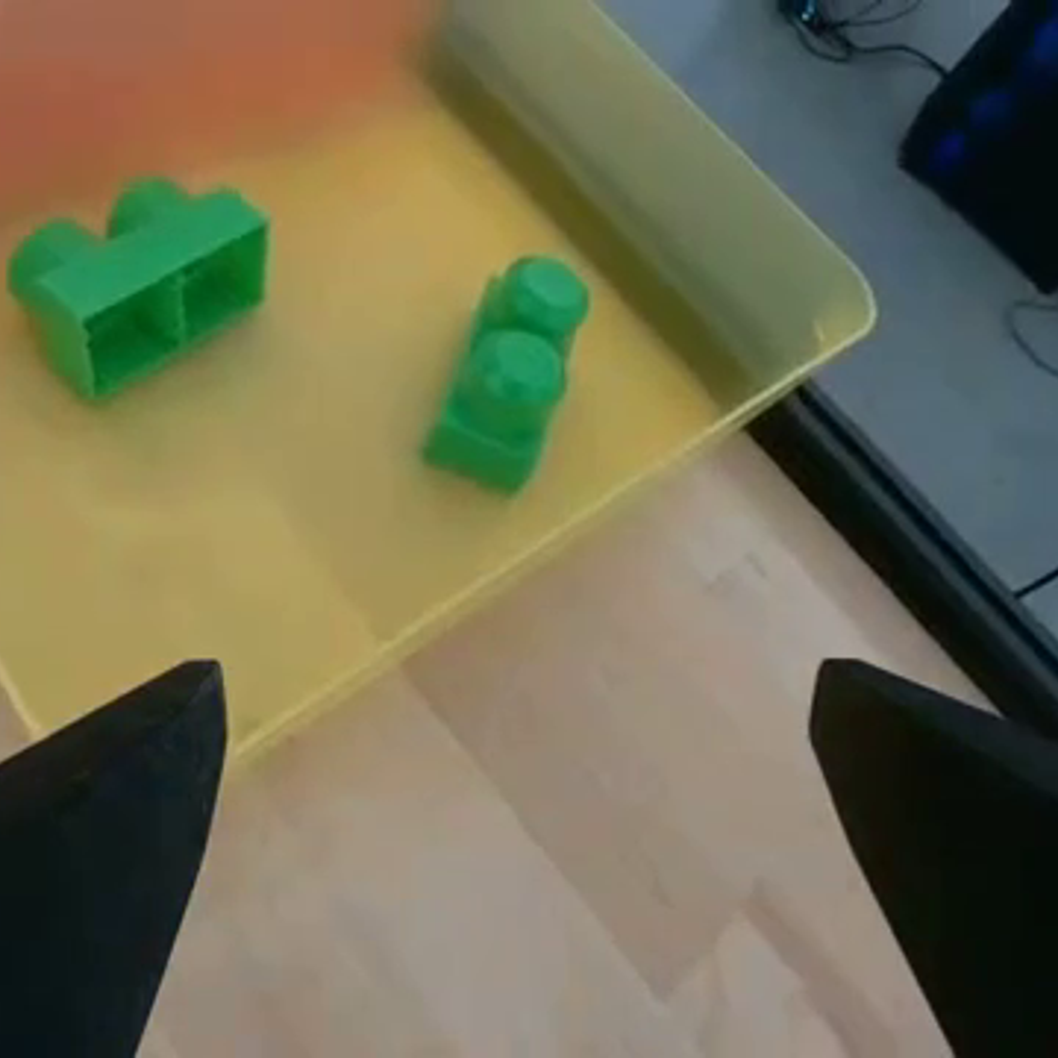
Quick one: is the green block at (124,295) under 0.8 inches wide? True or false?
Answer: false
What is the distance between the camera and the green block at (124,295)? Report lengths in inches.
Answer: 9.2 inches
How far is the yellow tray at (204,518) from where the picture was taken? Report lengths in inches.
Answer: 9.8 inches
